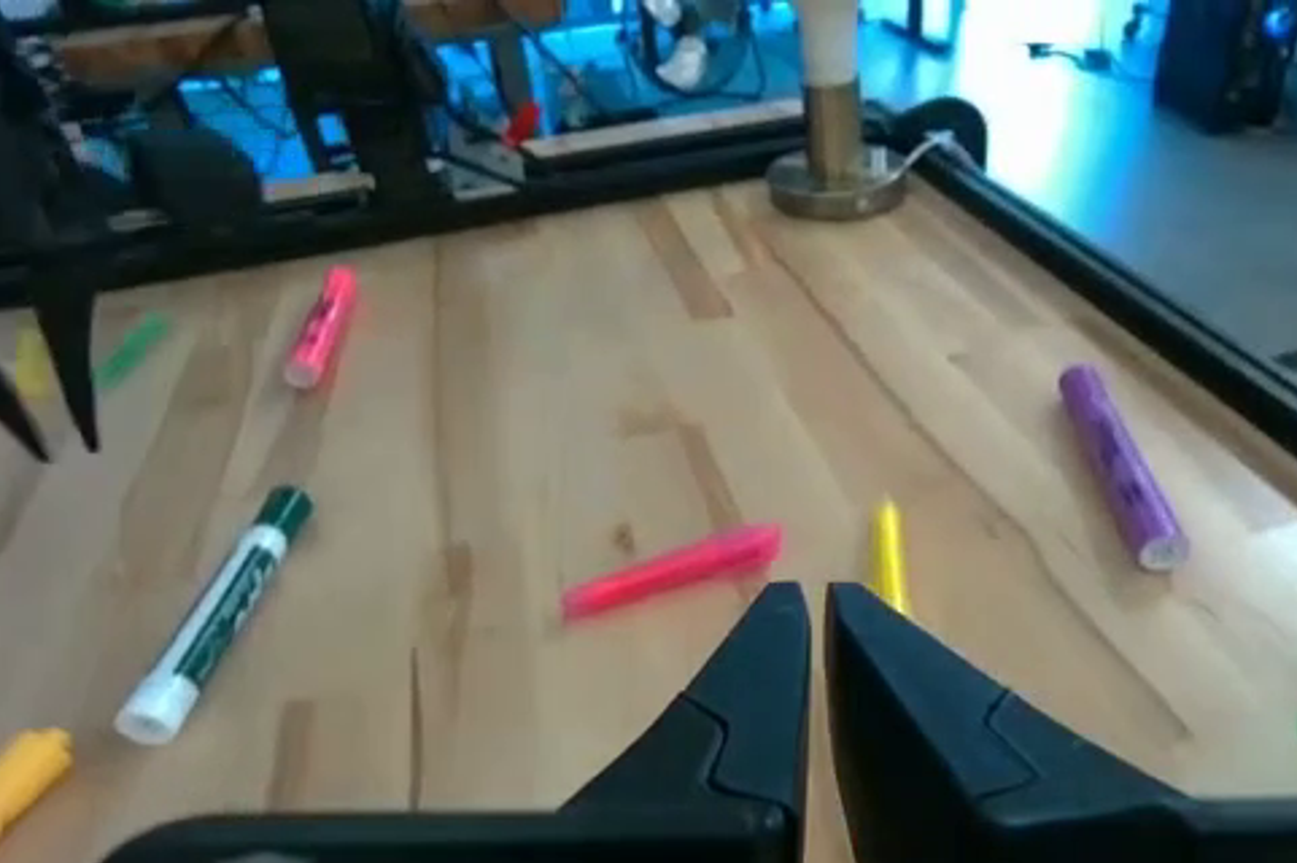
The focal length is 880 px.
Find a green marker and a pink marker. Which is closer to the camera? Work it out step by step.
Green marker: pixel (165, 697), depth: about 28.4 cm
Pink marker: pixel (740, 551), depth: about 33.1 cm
Compare the depths: 28.4 < 33.1
Closer to the camera: green marker
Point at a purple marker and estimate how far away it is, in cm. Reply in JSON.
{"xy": [1141, 511], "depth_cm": 32.2}
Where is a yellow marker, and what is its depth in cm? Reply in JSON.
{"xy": [33, 764], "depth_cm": 26.9}
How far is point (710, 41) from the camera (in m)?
3.494
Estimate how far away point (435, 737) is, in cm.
28.3
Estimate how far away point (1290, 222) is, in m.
2.478
